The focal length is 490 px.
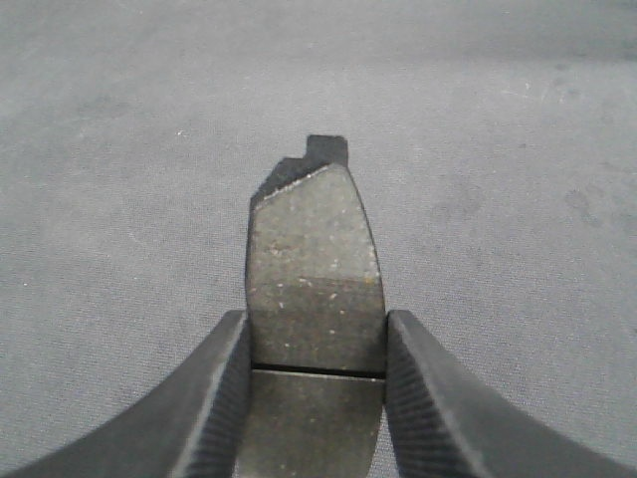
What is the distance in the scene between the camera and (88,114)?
1.967 ft

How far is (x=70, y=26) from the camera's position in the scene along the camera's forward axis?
753mm

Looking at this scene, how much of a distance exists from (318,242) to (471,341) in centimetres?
29.0

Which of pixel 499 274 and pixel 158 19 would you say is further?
pixel 158 19

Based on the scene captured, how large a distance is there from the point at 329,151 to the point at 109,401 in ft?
1.064

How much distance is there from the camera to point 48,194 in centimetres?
51.3

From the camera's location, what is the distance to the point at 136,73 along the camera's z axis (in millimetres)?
650

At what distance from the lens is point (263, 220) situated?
0.117 meters

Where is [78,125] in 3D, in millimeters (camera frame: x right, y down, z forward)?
(-283, -114, 586)

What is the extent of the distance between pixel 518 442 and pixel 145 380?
1.159 ft

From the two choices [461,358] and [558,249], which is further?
[558,249]

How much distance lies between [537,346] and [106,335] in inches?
13.13

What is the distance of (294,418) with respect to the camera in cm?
11.9

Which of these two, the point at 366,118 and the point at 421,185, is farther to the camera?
the point at 366,118

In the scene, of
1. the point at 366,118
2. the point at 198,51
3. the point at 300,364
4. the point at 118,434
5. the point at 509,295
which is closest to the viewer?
the point at 118,434

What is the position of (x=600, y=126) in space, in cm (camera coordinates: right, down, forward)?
(29.0, -9.8, 51.1)

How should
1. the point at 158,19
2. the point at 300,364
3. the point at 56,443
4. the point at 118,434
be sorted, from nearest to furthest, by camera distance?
the point at 118,434, the point at 300,364, the point at 56,443, the point at 158,19

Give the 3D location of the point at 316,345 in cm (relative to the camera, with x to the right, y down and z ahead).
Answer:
(0.0, 2.9, 11.7)

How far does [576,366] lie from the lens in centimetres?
35.1

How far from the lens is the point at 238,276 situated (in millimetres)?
425

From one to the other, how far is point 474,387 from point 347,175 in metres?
0.055

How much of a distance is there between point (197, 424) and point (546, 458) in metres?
0.048

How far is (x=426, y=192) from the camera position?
470mm
